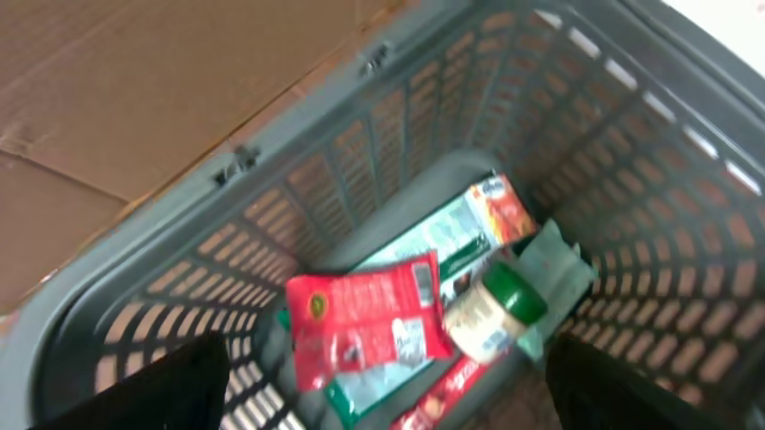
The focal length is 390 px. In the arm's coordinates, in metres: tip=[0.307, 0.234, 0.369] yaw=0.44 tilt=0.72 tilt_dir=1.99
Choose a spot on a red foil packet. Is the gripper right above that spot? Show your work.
Red foil packet: at (365, 315)
Where the gripper would land: (376, 329)
Error right in the image ≈ -0.011 m
Error up in the image ≈ 0.013 m
Image right, in the arm's axes = (cos(yaw), sin(yaw)) = (cos(0.44), sin(0.44)) = (0.905, 0.426)
Image up, in the arm's axes = (-sin(yaw), cos(yaw)) = (-0.426, 0.905)
Move = error right * image right + error up * image up = -0.011 * (0.905, 0.426) + 0.013 * (-0.426, 0.905) = (-0.015, 0.007) m
Target = tip + move = (0.307, 0.234) + (-0.015, 0.007) = (0.292, 0.241) m
Distance to move = sqrt((-0.015)^2 + 0.007^2) = 0.017 m
Lined up (within 0.02 m)? 0.017 < 0.02, so yes
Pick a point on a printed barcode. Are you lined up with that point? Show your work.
Printed barcode: at (421, 269)
Where the gripper would land: (376, 329)
Error right in the image ≈ 0.047 m
Error up in the image ≈ 0.063 m
Image right, in the arm's axes = (cos(yaw), sin(yaw)) = (cos(0.44), sin(0.44)) = (0.905, 0.426)
Image up, in the arm's axes = (-sin(yaw), cos(yaw)) = (-0.426, 0.905)
Move = error right * image right + error up * image up = 0.047 * (0.905, 0.426) + 0.063 * (-0.426, 0.905) = (0.016, 0.077) m
Target = tip + move = (0.307, 0.234) + (0.016, 0.077) = (0.323, 0.311) m
Distance to move = sqrt(0.016^2 + 0.077^2) = 0.079 m
Lined up (within 0.02 m)? 0.079 >= 0.02, so no
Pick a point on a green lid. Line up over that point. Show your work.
Green lid: at (508, 287)
Where the gripper would land: (376, 329)
Error right in the image ≈ 0.122 m
Error up in the image ≈ 0.040 m
Image right, in the arm's axes = (cos(yaw), sin(yaw)) = (cos(0.44), sin(0.44)) = (0.905, 0.426)
Image up, in the arm's axes = (-sin(yaw), cos(yaw)) = (-0.426, 0.905)
Move = error right * image right + error up * image up = 0.122 * (0.905, 0.426) + 0.040 * (-0.426, 0.905) = (0.093, 0.088) m
Target = tip + move = (0.307, 0.234) + (0.093, 0.088) = (0.400, 0.322) m
Distance to move = sqrt(0.093^2 + 0.088^2) = 0.128 m
Lined up already (within 0.02 m)? 0.128 >= 0.02, so no
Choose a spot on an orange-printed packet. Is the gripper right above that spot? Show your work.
Orange-printed packet: at (493, 198)
Where the gripper would land: (376, 329)
Error right in the image ≈ 0.127 m
Error up in the image ≈ 0.141 m
Image right, in the arm's axes = (cos(yaw), sin(yaw)) = (cos(0.44), sin(0.44)) = (0.905, 0.426)
Image up, in the arm's axes = (-sin(yaw), cos(yaw)) = (-0.426, 0.905)
Move = error right * image right + error up * image up = 0.127 * (0.905, 0.426) + 0.141 * (-0.426, 0.905) = (0.055, 0.182) m
Target = tip + move = (0.307, 0.234) + (0.055, 0.182) = (0.362, 0.416) m
Distance to move = sqrt(0.055^2 + 0.182^2) = 0.190 m
Lined up (within 0.02 m)? 0.190 >= 0.02, so no
